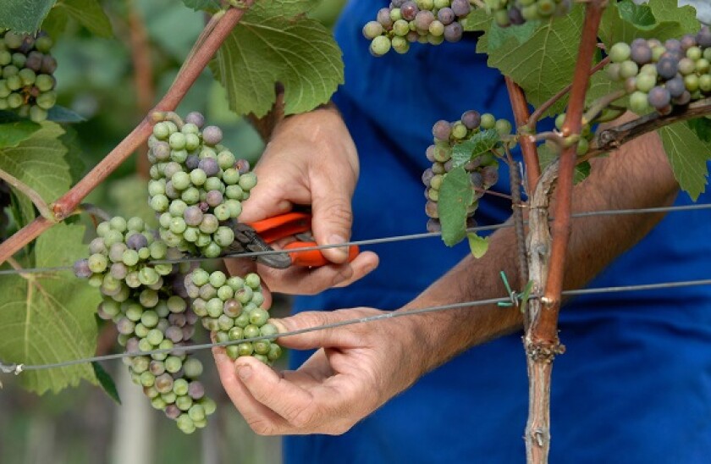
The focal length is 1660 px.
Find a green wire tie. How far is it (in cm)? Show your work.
Pixel: (515, 295)
Opposite edges: (498, 273), (525, 312)
Size in the image = √((525 − 498)² + (312 − 273)²) = 47 px
Actual size ≈ 3.6 cm
Depth = focal length × actual size / size in the image = 1660 × 3.6 / 47 = 127.1 cm
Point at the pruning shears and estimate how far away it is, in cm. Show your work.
Pixel: (278, 232)
Opposite edges: (234, 234), (358, 252)
Size in the image = √((358 − 234)² + (252 − 234)²) = 125 px
Actual size ≈ 10.7 cm
Depth = focal length × actual size / size in the image = 1660 × 10.7 / 125 = 142.1 cm
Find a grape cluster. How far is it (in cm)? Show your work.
Pixel: (149, 317)
Opposite edges: (110, 220), (195, 428)
Size in the image = √((195 − 110)² + (428 − 220)²) = 225 px
Actual size ≈ 17.9 cm
Depth = focal length × actual size / size in the image = 1660 × 17.9 / 225 = 132.1 cm
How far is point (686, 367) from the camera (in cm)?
160.1
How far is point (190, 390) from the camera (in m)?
1.33
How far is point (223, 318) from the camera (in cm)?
126.4
